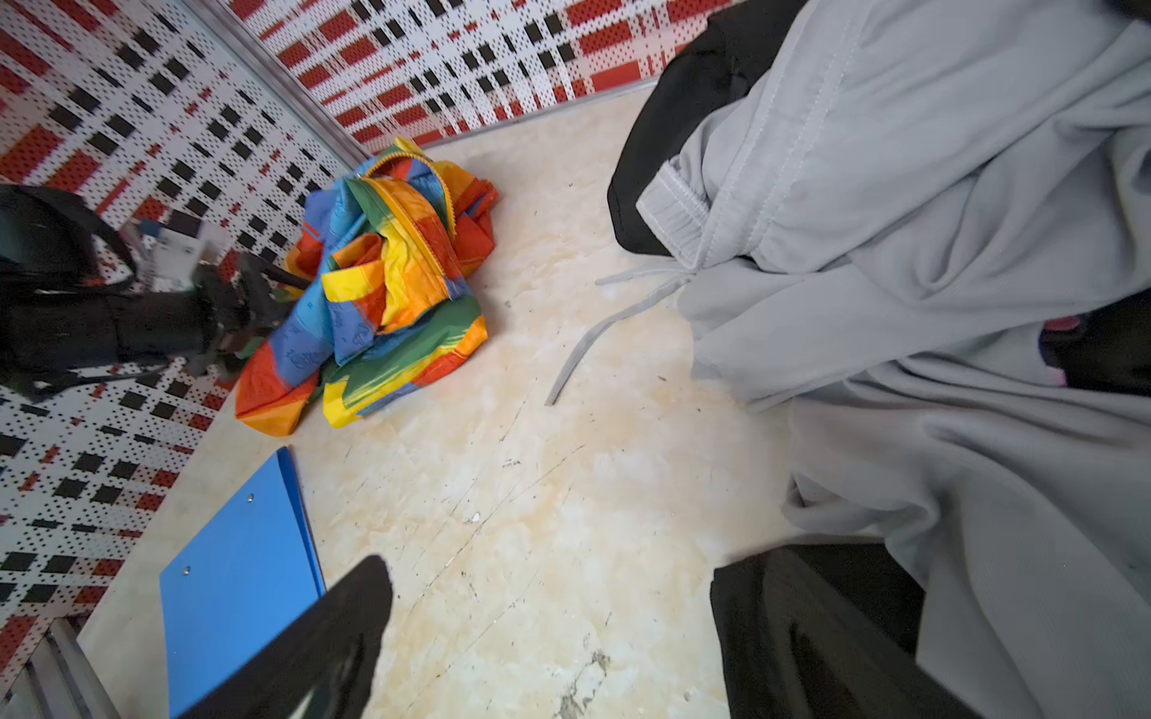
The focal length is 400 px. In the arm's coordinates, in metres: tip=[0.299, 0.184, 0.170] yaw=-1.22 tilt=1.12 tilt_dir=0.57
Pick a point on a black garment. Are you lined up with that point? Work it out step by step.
Black garment: at (717, 68)
Where the gripper would land if lowered straight down: (703, 616)
Gap right in the image ~ 0.084 m
Gap up in the image ~ 0.334 m
Image right, in the arm's axes = (cos(yaw), sin(yaw)) = (cos(-1.22), sin(-1.22)) = (0.344, -0.939)
Image up, in the arm's axes = (-sin(yaw), cos(yaw)) = (0.939, 0.344)
Move = gap right * image right + gap up * image up = 0.084 * (0.344, -0.939) + 0.334 * (0.939, 0.344) = (0.343, 0.036) m
New position = tip + move = (0.299, 0.184) + (0.343, 0.036) = (0.642, 0.220) m
Distance to move = sqrt(0.343**2 + 0.036**2) = 0.345 m
Lined up (within 0.02 m)? 0.345 >= 0.02, so no
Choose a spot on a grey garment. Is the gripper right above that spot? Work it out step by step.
Grey garment: at (993, 468)
Where the gripper would land if lowered straight down: (703, 616)
Gap right in the image ~ 0.112 m
Gap up in the image ~ 0.030 m
Image right, in the arm's axes = (cos(yaw), sin(yaw)) = (cos(-1.22), sin(-1.22)) = (0.344, -0.939)
Image up, in the arm's axes = (-sin(yaw), cos(yaw)) = (0.939, 0.344)
Move = gap right * image right + gap up * image up = 0.112 * (0.344, -0.939) + 0.030 * (0.939, 0.344) = (0.067, -0.095) m
New position = tip + move = (0.299, 0.184) + (0.067, -0.095) = (0.366, 0.089) m
Distance to move = sqrt(0.067**2 + (-0.095)**2) = 0.116 m
Lined up (within 0.02 m)? 0.116 >= 0.02, so no
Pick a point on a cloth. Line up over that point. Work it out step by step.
Cloth: at (397, 230)
Where the gripper would land if lowered straight down: (703, 616)
Gap right in the image ~ -0.199 m
Gap up in the image ~ 0.273 m
Image right, in the arm's axes = (cos(yaw), sin(yaw)) = (cos(-1.22), sin(-1.22)) = (0.344, -0.939)
Image up, in the arm's axes = (-sin(yaw), cos(yaw)) = (0.939, 0.344)
Move = gap right * image right + gap up * image up = -0.199 * (0.344, -0.939) + 0.273 * (0.939, 0.344) = (0.188, 0.281) m
New position = tip + move = (0.299, 0.184) + (0.188, 0.281) = (0.487, 0.465) m
Distance to move = sqrt(0.188**2 + 0.281**2) = 0.338 m
Lined up before moving (within 0.02 m)? 0.338 >= 0.02, so no
